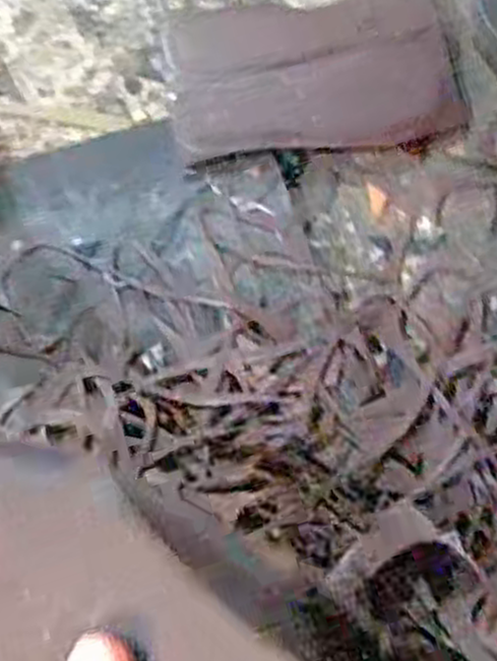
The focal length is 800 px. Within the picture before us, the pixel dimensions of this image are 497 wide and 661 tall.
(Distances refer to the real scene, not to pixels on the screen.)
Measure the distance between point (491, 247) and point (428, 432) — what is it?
0.173 m

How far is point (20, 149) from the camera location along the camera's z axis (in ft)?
2.388

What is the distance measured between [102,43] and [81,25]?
0.094ft

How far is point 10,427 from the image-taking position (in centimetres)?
63.0

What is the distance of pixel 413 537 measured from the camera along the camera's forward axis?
58.5 centimetres

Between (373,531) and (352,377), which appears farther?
(352,377)

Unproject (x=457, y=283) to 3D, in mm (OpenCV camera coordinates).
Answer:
(176, -40, 669)

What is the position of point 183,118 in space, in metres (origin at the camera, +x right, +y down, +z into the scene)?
(-0.060, -0.196, 0.722)

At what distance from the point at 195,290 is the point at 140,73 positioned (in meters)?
0.230

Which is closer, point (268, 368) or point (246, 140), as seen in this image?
point (268, 368)

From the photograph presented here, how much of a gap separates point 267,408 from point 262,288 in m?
0.103

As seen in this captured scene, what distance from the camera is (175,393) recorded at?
62.9 cm

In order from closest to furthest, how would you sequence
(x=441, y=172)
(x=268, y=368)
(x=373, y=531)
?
(x=373, y=531) < (x=268, y=368) < (x=441, y=172)

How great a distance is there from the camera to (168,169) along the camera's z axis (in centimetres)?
70.9

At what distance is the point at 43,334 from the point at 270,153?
0.830 ft

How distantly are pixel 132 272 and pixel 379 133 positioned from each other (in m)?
0.260

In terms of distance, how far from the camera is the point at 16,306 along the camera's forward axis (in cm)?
66.9

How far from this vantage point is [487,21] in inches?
29.18

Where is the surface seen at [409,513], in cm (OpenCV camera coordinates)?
(11.6, 13.1, 59.4)

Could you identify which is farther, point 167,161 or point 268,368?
point 167,161

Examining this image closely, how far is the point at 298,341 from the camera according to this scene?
2.148ft

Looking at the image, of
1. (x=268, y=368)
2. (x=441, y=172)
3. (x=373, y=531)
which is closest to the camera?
(x=373, y=531)

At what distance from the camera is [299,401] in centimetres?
63.3
